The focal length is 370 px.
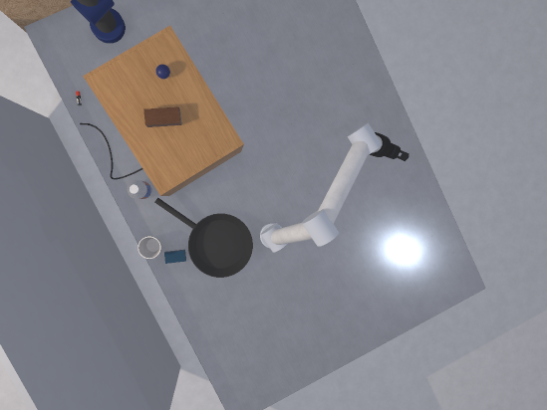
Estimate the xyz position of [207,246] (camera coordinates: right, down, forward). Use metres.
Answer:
(-0.251, 0.158, 1.414)

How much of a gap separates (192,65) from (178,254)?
66.5 centimetres

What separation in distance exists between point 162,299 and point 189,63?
156.0 cm

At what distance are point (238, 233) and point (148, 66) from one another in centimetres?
65.7

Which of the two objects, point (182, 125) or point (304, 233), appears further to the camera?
point (182, 125)

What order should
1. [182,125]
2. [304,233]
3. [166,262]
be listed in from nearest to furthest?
[304,233]
[182,125]
[166,262]

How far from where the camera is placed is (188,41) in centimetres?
139.8

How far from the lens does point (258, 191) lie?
1.44m

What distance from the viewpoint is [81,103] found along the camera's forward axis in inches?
52.78

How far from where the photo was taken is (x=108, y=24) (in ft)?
4.19

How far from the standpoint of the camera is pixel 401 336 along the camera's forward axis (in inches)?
98.49

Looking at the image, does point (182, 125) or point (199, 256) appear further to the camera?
point (199, 256)

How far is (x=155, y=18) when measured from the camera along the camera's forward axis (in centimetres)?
138.1

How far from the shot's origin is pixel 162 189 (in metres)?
1.20

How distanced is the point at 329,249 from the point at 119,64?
99.1 cm

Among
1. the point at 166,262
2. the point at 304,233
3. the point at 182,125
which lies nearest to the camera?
the point at 304,233

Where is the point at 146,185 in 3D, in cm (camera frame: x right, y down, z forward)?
(-44.9, -6.8, 131.4)

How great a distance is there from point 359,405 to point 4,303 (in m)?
2.21

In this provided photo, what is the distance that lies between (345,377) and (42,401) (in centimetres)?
191.2

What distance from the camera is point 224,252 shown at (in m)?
1.42

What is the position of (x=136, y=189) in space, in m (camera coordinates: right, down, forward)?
(-0.463, -0.051, 1.245)

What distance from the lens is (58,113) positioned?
86.39 inches
